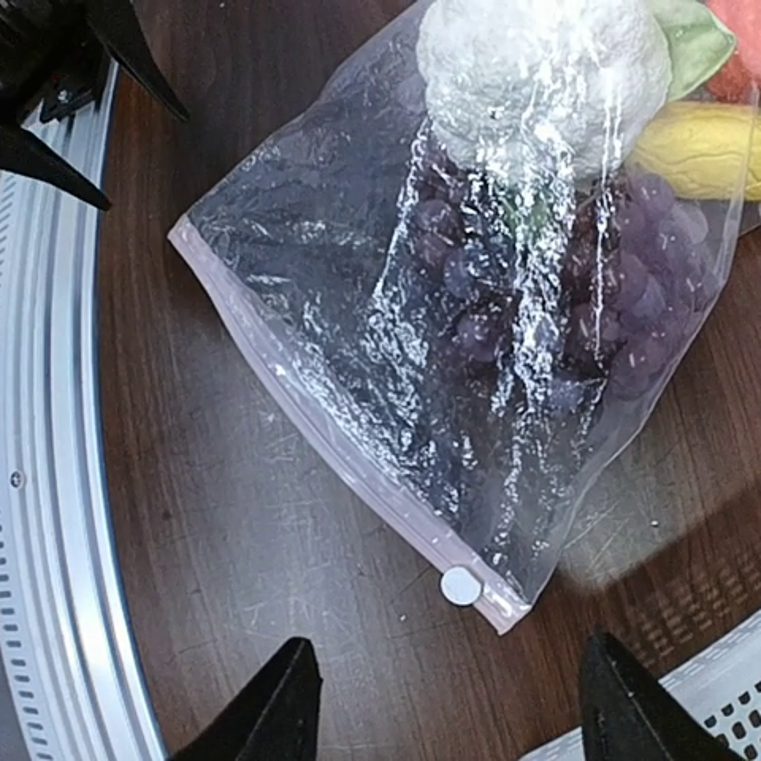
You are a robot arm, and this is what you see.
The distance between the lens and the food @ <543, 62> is 6.8 inches.
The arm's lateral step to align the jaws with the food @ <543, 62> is 1.4 inches right.
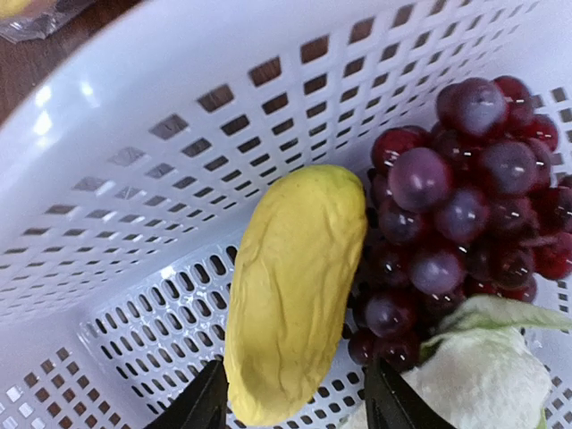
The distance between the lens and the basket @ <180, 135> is 2.2 inches.
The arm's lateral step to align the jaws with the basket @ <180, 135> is 0.9 inches left.
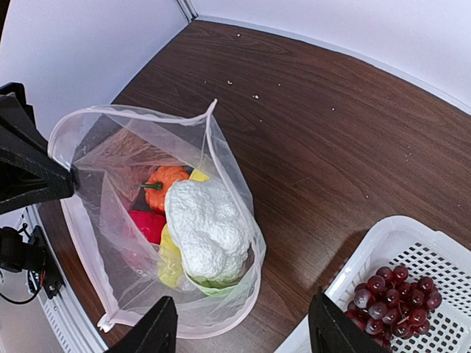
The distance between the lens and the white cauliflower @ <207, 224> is 8.7 inches.
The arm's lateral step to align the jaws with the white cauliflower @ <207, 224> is 1.2 inches left.
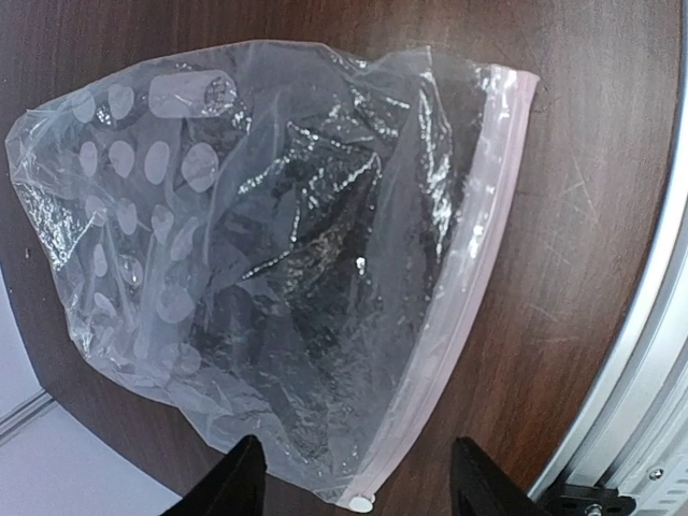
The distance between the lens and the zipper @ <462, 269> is 4.9 inches.
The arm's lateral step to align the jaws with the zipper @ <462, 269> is 1.5 inches right.
